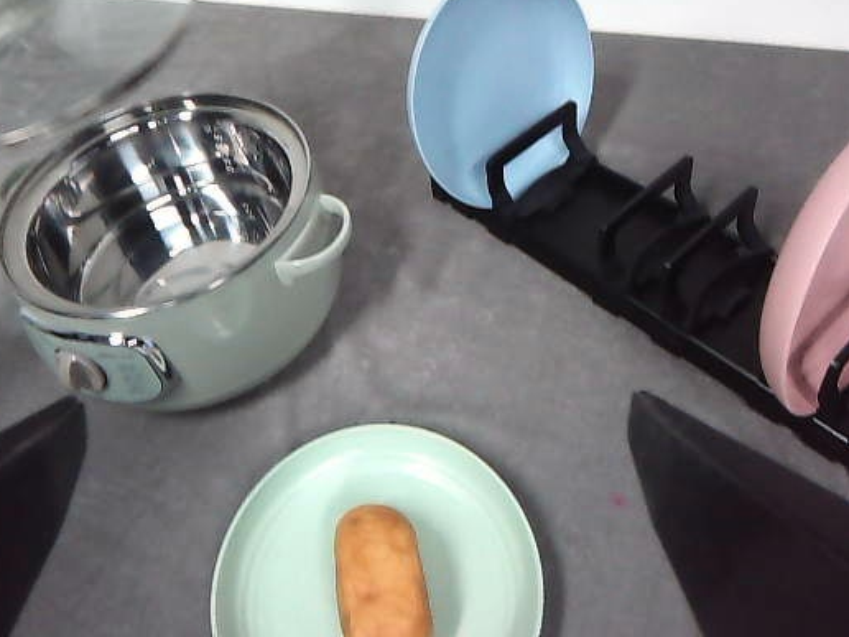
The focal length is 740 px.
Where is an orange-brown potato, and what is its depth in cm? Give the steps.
Location: (382, 595)
Edge pixels: (336, 571), (422, 571)
Size in pixels = 422 - 336 = 86 px
Physical size ≈ 4.9 cm
Distance = focal length × physical size / size in pixels = 740 × 4.9 / 86 = 42.2 cm
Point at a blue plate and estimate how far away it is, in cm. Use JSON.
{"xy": [502, 53], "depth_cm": 63.8}
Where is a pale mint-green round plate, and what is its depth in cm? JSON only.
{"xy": [275, 575], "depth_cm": 47.6}
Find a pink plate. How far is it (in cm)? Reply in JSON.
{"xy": [792, 333], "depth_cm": 40.5}
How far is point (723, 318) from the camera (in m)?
0.548
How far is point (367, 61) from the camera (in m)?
0.872
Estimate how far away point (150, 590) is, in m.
0.490
